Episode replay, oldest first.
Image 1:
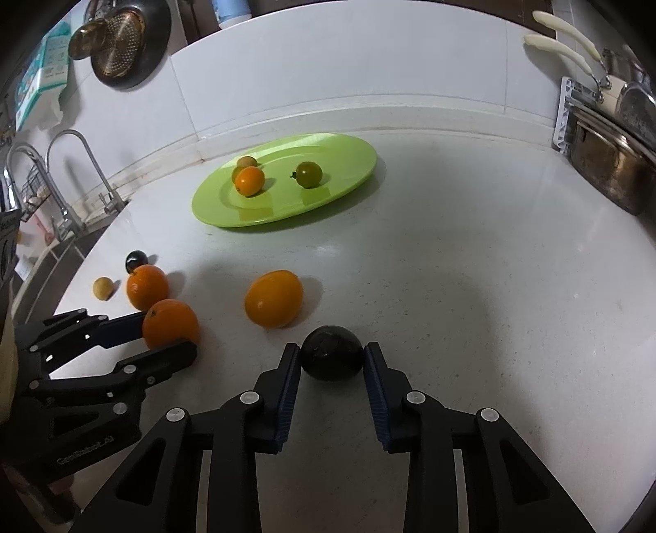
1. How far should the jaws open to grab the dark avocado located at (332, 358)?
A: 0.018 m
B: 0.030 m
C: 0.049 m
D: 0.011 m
B
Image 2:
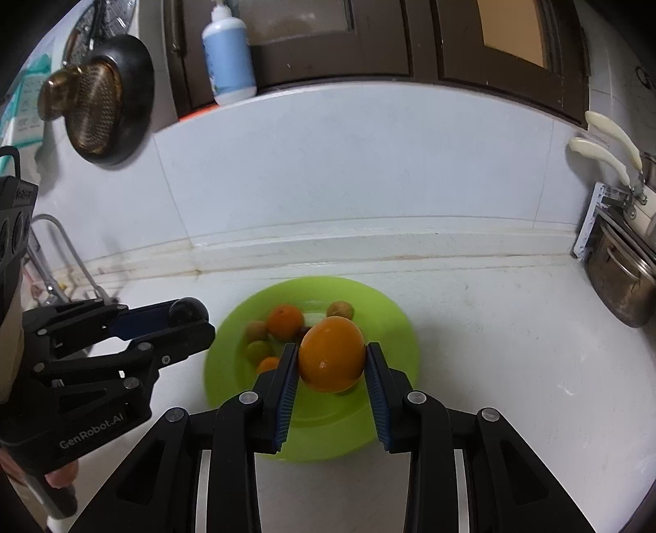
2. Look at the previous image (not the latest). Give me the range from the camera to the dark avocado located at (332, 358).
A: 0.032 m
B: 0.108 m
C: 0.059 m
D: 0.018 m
B
